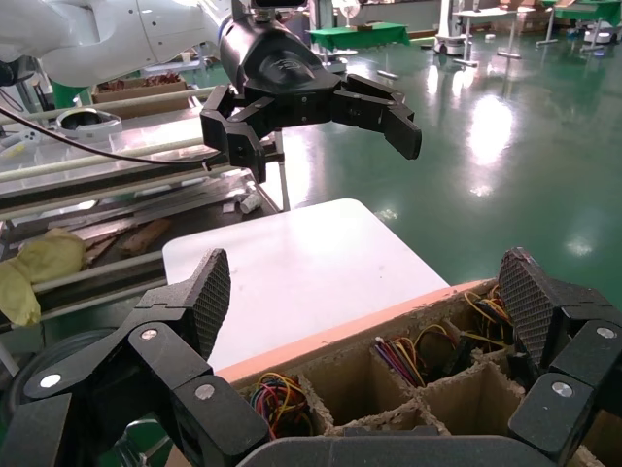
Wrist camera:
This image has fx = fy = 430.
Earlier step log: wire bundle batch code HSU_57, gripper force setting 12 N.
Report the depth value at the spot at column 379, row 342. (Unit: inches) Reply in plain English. Measured from the camera, the spot at column 379, row 342 is 18.0 inches away.
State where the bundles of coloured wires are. Inside the cardboard box's compartments
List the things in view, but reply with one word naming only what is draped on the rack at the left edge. Cloth
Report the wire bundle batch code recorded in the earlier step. The wire bundle batch code was HSU_57.
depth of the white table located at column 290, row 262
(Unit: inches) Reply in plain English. Looking through the camera, the white table located at column 290, row 262 is about 40.3 inches away.
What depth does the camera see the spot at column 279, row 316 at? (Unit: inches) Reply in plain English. The spot at column 279, row 316 has a depth from the camera of 34.3 inches.
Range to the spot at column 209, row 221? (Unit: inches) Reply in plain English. The range from the camera to the spot at column 209, row 221 is 68.6 inches.
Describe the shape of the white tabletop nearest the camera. Rectangular with rounded corners
